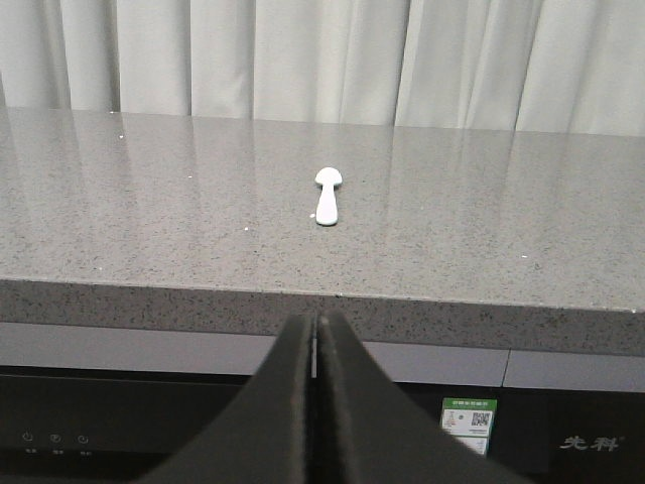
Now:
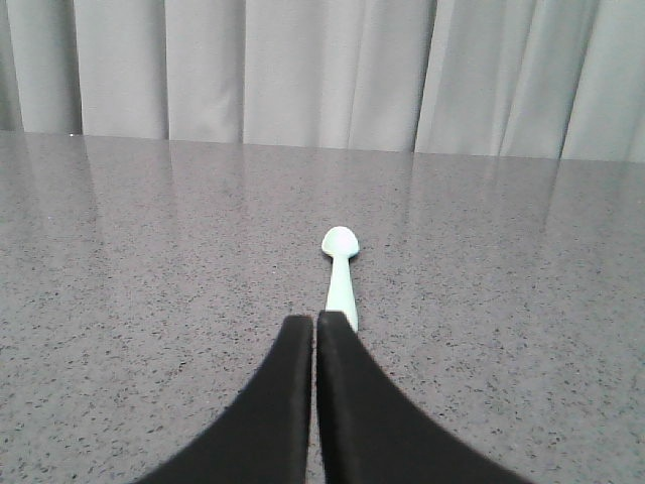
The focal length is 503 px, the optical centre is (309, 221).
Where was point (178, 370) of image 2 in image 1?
[222, 237]
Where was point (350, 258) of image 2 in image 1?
[335, 186]
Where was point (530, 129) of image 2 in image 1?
[489, 107]
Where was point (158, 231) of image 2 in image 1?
[195, 172]
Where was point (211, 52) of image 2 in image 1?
[227, 44]
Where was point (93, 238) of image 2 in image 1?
[149, 175]
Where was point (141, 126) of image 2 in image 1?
[169, 105]
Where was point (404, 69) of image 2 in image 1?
[385, 57]
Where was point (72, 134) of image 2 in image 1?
[111, 111]
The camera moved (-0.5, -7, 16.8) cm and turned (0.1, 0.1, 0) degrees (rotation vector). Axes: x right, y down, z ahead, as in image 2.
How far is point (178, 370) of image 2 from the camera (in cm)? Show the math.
Match in image 1: (222, 237)
Lens distortion: small
With the camera's turn undone = (222, 237) rotated by (-0.1, -0.1, 0) degrees = (221, 238)
Disparity in y = 238 - 370 = -132 px
Pixels from centre = 238 - 221 = 17 px
Depth = (focal length * move down - pixels from centre * move ahead) / disparity = (503 * (-7) - 17 * 16.8) / (-132) = (-3521 - 285.6) / (-132) = -3806.6 / (-132) = 28.8 cm
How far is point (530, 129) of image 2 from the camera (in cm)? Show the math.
Match in image 1: (489, 107)
Lens distortion: small
With the camera's turn undone = (489, 107) rotated by (-0.1, -0.1, 0) degrees = (488, 108)
Disparity in x = 488 - 530 = -42 px
Pixels from centre = 488 - 309 = 179 px
Depth = (focal length * move right - pixels from centre * move ahead) / disparity = (503 * (-0.5) - 179 * 16.8) / (-42) = (-251.5 - 3007.2) / (-42) = -3258.7 / (-42) = 77.6 cm
